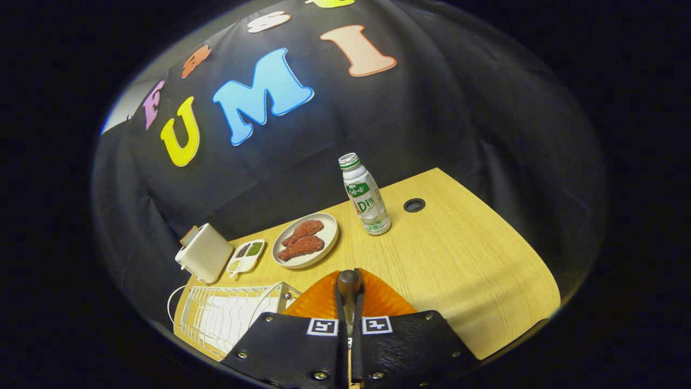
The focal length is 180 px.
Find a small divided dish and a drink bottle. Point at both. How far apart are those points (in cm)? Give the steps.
Small divided dish: at (245, 255), depth ≈ 49.1 cm
Drink bottle: at (366, 194), depth ≈ 30.3 cm
Difference in the image plane ≈ 43.7 cm
Depth difference = 49.1 - 30.3 = 18.8 cm
Total distance = sqrt(difference in the image plane^2 + depth difference^2) = sqrt(43.7^2 + 18.8^2) = 47.6 cm
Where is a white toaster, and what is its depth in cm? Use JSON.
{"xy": [204, 253], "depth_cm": 42.1}
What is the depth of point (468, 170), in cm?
54.8
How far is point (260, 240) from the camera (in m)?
0.540
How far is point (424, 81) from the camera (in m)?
0.396
